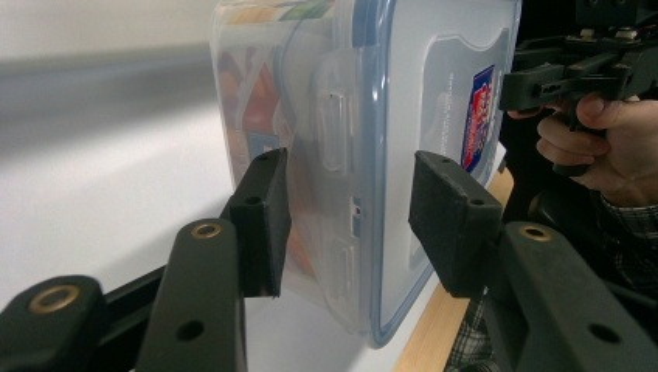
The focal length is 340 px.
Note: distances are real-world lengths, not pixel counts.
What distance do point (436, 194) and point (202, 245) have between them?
0.205 feet

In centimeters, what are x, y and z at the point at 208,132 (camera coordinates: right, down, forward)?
(-7.9, -3.5, 21.9)

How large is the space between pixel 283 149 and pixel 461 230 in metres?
0.066

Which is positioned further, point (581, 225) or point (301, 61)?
point (581, 225)

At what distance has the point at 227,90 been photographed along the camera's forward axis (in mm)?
141

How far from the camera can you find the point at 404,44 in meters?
0.109

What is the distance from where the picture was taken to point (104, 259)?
15.0 cm

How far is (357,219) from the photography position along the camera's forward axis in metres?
0.111

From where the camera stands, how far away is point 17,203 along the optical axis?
0.472 feet

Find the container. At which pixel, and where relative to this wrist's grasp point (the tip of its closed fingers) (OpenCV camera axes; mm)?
[419, 76], offset (26, -45, 20)

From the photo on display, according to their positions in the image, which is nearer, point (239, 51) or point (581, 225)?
point (239, 51)

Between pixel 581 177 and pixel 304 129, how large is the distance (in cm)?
27.1

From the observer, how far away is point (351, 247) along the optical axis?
0.119 metres

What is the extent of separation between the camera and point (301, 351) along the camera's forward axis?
0.178m

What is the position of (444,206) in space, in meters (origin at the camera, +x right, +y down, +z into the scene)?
(0.031, 0.006, 0.090)

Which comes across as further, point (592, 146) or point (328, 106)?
point (592, 146)

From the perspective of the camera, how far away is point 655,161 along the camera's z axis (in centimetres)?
24.2

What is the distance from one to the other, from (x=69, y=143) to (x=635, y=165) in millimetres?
367
